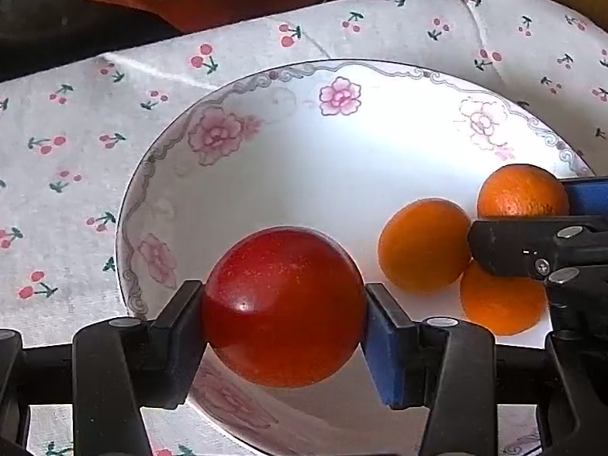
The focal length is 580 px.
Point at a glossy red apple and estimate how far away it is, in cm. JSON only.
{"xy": [284, 306], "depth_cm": 12.5}
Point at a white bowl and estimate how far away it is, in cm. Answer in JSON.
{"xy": [291, 136], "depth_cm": 24.8}
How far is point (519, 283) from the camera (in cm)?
17.8
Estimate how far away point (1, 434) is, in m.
0.064
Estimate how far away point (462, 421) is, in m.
0.071
